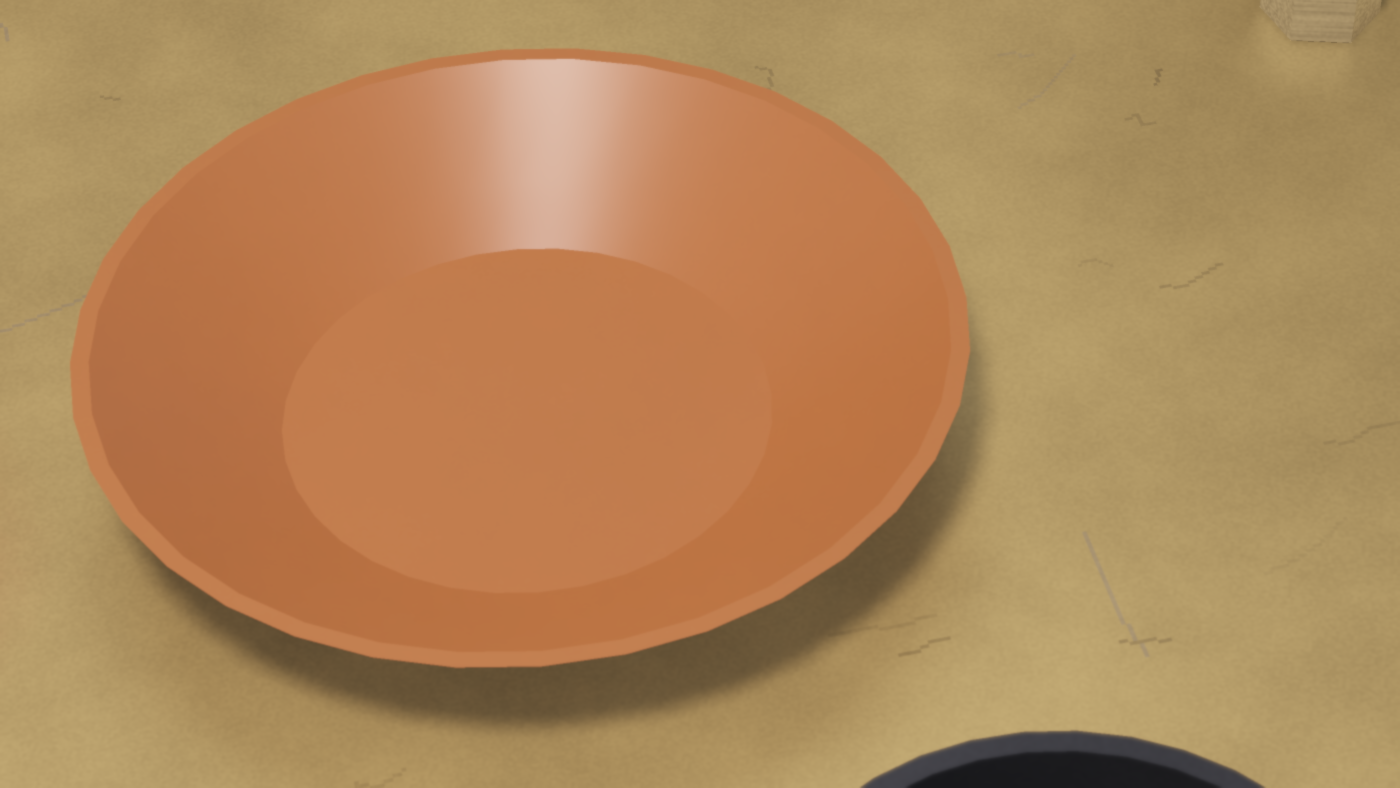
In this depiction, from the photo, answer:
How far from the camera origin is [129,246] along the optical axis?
58.9 centimetres

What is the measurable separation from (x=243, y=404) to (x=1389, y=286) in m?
0.196

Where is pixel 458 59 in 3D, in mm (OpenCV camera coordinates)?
(-42, -59, 622)

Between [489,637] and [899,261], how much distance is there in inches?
4.05

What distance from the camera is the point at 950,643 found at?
1.810 feet

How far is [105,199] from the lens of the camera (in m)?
0.633

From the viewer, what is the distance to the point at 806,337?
59.0 centimetres

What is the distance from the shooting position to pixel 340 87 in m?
0.618

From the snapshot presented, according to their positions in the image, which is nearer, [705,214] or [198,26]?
[705,214]

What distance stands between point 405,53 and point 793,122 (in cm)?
8.9

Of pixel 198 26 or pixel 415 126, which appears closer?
pixel 415 126

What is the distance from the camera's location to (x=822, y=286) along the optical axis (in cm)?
59.4

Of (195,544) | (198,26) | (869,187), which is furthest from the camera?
(198,26)

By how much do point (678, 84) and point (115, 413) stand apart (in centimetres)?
11.8

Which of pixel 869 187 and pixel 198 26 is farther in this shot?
pixel 198 26

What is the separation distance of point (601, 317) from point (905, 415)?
0.215 feet

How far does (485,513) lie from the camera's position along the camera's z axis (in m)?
0.569

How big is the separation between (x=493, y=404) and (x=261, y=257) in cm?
5.0

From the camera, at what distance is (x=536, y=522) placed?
1.861 ft

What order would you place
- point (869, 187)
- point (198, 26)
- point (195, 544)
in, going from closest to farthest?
point (195, 544) < point (869, 187) < point (198, 26)

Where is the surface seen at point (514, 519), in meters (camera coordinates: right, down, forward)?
(-0.030, 0.020, 0.568)

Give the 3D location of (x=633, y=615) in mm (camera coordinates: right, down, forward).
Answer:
(-10, 34, 537)

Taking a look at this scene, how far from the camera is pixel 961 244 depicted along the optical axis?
0.618 m
